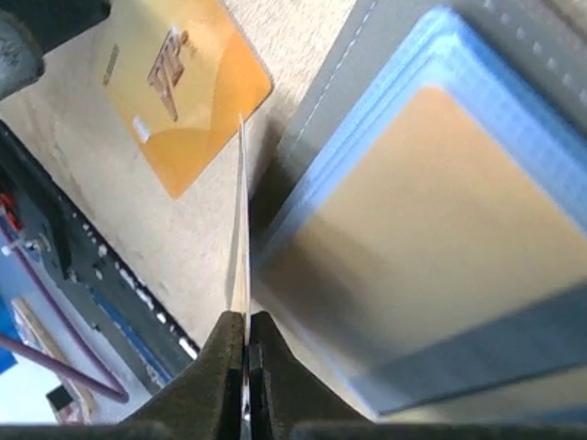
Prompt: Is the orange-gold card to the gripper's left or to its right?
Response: left

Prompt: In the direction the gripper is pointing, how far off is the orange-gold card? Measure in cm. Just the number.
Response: 5.8

